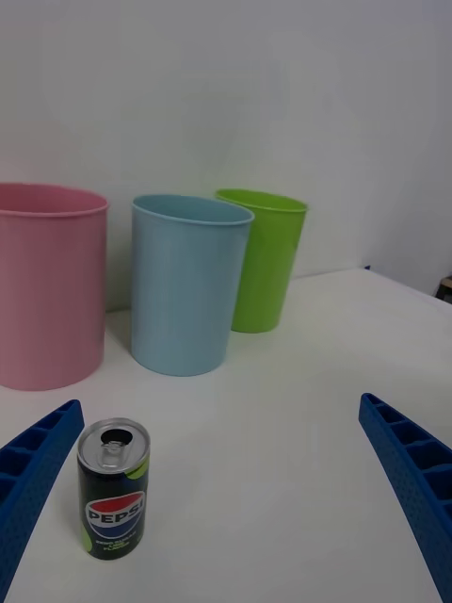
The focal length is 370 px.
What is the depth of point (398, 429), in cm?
12.8
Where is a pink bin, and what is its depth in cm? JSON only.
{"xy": [46, 282], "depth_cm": 40.2}
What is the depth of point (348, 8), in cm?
66.5
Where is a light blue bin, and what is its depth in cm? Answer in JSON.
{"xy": [185, 282], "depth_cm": 46.0}
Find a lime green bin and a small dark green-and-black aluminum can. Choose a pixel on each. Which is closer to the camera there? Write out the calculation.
Lime green bin: pixel (263, 259), depth ≈ 59.5 cm
Small dark green-and-black aluminum can: pixel (114, 489), depth ≈ 25.7 cm
Compare the depths: 25.7 < 59.5
Closer to the camera: small dark green-and-black aluminum can
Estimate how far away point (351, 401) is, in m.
0.519
